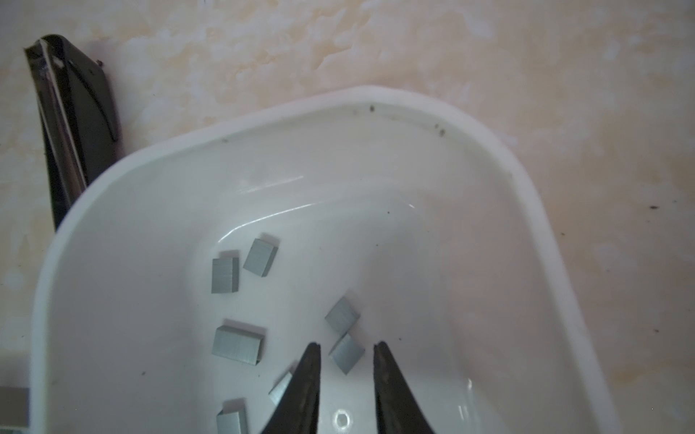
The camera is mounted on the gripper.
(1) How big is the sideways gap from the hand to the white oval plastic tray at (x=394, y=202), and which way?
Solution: 2.9 cm to the right
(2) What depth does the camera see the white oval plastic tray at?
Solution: about 13.5 cm
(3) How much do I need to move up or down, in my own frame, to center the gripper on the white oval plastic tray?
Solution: 3.3 cm up
